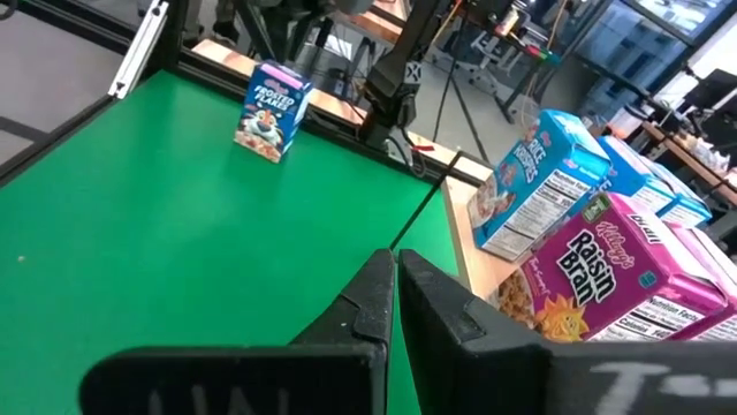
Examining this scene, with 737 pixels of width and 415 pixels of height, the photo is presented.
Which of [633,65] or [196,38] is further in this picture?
[633,65]

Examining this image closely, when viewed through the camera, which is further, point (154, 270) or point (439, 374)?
point (154, 270)

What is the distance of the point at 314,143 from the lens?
0.635 metres

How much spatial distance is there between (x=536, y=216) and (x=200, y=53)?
0.647 m

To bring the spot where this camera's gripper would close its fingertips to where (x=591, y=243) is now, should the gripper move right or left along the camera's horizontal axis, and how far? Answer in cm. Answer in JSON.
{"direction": "right", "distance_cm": 12.3}

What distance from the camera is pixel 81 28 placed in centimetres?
55.9

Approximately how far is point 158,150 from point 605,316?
484mm

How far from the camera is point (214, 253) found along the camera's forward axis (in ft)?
1.292

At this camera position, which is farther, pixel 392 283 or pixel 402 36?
pixel 402 36

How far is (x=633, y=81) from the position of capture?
4.274 meters

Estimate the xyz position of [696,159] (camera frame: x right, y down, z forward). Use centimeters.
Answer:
(252.7, -34.6, 282.6)

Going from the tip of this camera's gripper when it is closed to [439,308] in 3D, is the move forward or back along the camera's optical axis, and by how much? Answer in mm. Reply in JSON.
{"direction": "back", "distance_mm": 39}

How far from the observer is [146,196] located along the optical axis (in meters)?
0.405

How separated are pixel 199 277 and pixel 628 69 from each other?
17.297 feet

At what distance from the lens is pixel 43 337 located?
276mm

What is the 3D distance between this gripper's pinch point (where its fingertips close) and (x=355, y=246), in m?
0.389

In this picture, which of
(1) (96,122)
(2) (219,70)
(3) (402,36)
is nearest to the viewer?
(1) (96,122)

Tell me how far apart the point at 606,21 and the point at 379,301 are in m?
5.201

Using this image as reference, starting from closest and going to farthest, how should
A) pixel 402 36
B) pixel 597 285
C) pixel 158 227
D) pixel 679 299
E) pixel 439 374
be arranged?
pixel 439 374 → pixel 679 299 → pixel 597 285 → pixel 158 227 → pixel 402 36

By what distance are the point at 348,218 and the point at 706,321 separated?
0.393 m

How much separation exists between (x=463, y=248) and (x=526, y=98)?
4742mm

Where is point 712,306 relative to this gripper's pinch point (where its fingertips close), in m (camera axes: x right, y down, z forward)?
(0.162, 0.032, 0.076)

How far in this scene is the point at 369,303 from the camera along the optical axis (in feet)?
0.235

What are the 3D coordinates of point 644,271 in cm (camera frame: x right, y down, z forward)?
(14.0, 3.3, 18.6)

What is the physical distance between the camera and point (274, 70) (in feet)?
1.557

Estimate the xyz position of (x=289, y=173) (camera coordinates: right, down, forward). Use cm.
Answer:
(-10.9, -4.6, 54.4)

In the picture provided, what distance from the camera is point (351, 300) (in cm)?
7.3
